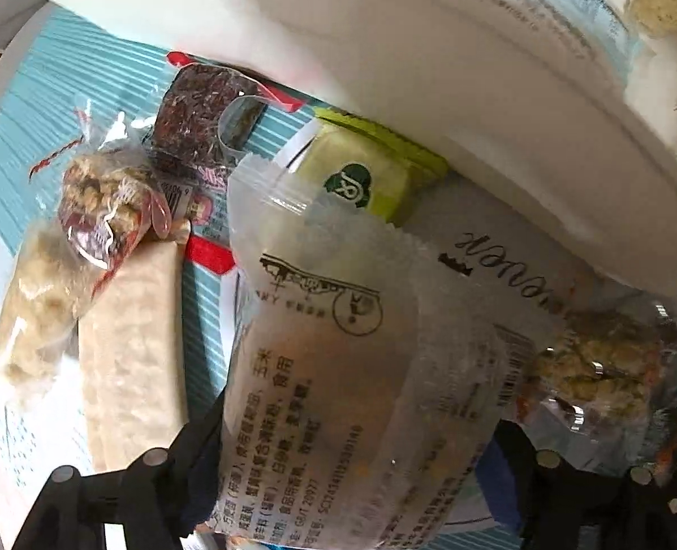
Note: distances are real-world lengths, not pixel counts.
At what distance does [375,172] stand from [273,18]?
0.194 feet

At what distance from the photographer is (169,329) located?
122 mm

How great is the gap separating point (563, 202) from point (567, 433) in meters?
0.11

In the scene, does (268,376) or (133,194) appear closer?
(268,376)

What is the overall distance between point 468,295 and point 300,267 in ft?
0.15

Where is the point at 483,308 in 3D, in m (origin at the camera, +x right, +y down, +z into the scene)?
(0.039, 0.009, 0.089)

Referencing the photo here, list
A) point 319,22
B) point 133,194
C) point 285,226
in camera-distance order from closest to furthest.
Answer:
point 319,22 < point 285,226 < point 133,194

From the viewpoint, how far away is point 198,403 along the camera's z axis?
138 millimetres

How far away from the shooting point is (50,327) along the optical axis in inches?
4.44

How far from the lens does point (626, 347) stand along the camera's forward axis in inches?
3.46

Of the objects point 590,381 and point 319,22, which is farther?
point 590,381

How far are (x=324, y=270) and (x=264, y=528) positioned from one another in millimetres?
72

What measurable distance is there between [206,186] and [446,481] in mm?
133

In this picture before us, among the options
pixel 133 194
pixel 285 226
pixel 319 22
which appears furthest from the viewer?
pixel 133 194

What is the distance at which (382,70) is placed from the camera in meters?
0.07

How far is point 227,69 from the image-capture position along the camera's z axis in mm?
111

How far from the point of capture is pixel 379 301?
3.03 inches

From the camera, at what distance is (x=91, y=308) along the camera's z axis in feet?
0.40

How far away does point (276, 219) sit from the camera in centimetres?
8.2

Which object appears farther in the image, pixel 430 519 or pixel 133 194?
pixel 133 194

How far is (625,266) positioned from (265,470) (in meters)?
0.12

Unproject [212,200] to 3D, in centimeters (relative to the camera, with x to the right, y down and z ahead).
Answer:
(-5.0, -3.0, 13.1)

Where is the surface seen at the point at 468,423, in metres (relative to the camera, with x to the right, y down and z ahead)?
(0.033, 0.037, 0.079)
